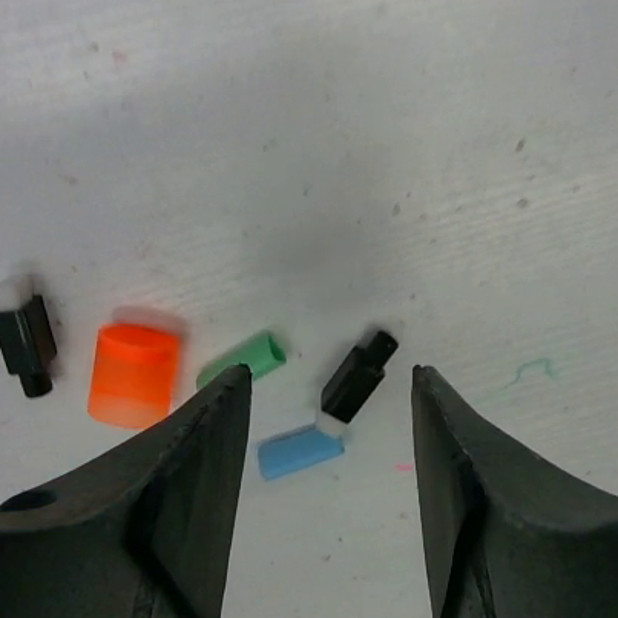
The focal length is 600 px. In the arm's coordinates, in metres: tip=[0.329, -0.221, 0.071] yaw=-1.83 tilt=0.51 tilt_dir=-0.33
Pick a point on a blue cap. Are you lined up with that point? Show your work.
Blue cap: pixel (299, 451)
Where the gripper would land: (339, 296)
Offset right in the image ≈ -0.014 m
Offset up in the image ≈ -0.057 m
Image right, in the arm's axes = (cos(yaw), sin(yaw)) = (cos(-1.83), sin(-1.83)) = (-0.256, -0.967)
Image up, in the arm's axes = (-sin(yaw), cos(yaw)) = (0.967, -0.256)
Move = offset right × image right + offset up × image up = -0.014 × (-0.256, -0.967) + (-0.057) × (0.967, -0.256) = (-0.052, 0.028) m
Goal = tip + move = (0.329, -0.221) + (-0.052, 0.028) = (0.277, -0.193) m
Distance to move = √((-0.052)² + 0.028²) = 0.059 m
Lined up (within 0.02 m)? 0.059 ≥ 0.02, so no
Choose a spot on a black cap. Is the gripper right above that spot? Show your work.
Black cap: pixel (361, 374)
Where the gripper would land: (339, 296)
Offset right in the image ≈ 0.007 m
Offset up in the image ≈ -0.024 m
Image right, in the arm's axes = (cos(yaw), sin(yaw)) = (cos(-1.83), sin(-1.83)) = (-0.256, -0.967)
Image up, in the arm's axes = (-sin(yaw), cos(yaw)) = (0.967, -0.256)
Move = offset right × image right + offset up × image up = 0.007 × (-0.256, -0.967) + (-0.024) × (0.967, -0.256) = (-0.025, -0.001) m
Goal = tip + move = (0.329, -0.221) + (-0.025, -0.001) = (0.304, -0.222) m
Distance to move = √((-0.025)² + (-0.001)²) = 0.025 m
Lined up (within 0.02 m)? 0.025 ≥ 0.02, so no
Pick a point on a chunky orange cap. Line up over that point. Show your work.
Chunky orange cap: pixel (134, 374)
Where the gripper would land: (339, 296)
Offset right in the image ≈ -0.067 m
Offset up in the image ≈ -0.022 m
Image right, in the arm's axes = (cos(yaw), sin(yaw)) = (cos(-1.83), sin(-1.83)) = (-0.256, -0.967)
Image up, in the arm's axes = (-sin(yaw), cos(yaw)) = (0.967, -0.256)
Move = offset right × image right + offset up × image up = -0.067 × (-0.256, -0.967) + (-0.022) × (0.967, -0.256) = (-0.004, 0.070) m
Goal = tip + move = (0.329, -0.221) + (-0.004, 0.070) = (0.325, -0.151) m
Distance to move = √((-0.004)² + 0.070²) = 0.070 m
Lined up already (within 0.02 m)? 0.070 ≥ 0.02, so no
